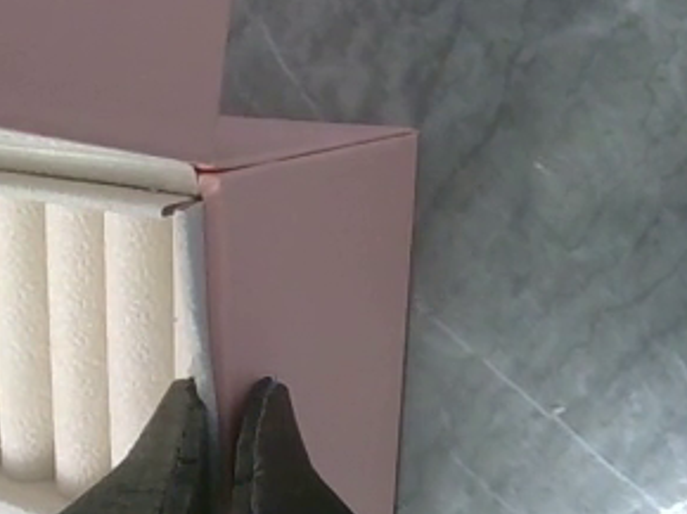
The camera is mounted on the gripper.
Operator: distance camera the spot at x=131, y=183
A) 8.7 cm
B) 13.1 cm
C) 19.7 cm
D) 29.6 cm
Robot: B)
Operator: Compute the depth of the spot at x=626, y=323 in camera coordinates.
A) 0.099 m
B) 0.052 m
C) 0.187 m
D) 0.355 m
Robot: C)
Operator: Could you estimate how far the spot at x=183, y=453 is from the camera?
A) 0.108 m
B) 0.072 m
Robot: A)
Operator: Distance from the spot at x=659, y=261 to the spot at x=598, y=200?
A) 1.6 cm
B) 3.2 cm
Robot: A)
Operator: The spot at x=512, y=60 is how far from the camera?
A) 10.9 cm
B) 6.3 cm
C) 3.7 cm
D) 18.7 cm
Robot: D)
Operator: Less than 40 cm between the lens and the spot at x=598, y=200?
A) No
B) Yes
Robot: B)
